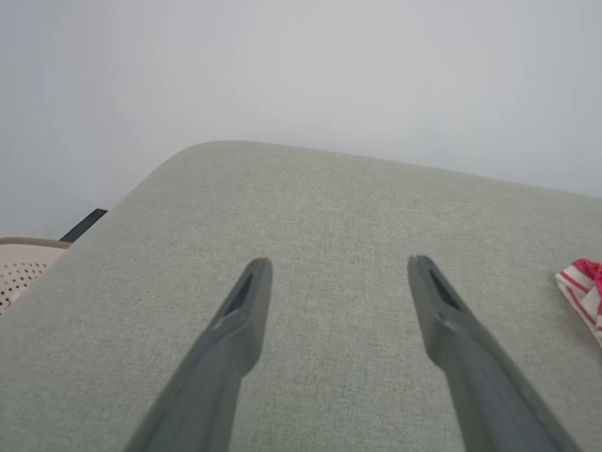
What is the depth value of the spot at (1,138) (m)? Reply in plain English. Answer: 0.66 metres, roughly.
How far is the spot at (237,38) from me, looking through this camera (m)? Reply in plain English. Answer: Somewhere near 0.51 metres.
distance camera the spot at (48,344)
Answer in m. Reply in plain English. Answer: About 0.24 metres.
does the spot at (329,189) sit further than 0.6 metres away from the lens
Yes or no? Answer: no
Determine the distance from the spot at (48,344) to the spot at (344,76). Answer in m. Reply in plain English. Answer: About 0.47 metres, straight-line.
